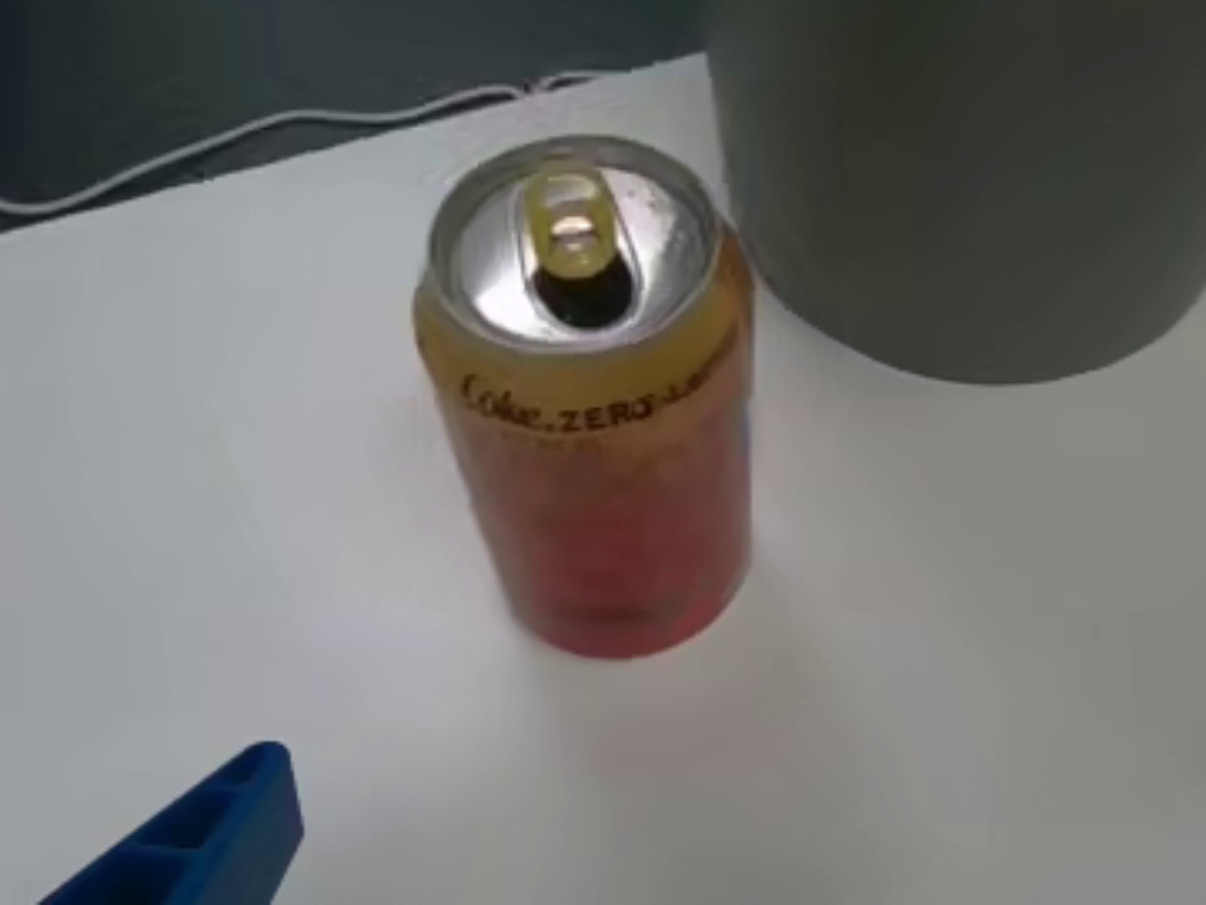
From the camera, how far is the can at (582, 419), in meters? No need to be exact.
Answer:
0.24 m
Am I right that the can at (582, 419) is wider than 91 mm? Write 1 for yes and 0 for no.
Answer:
0
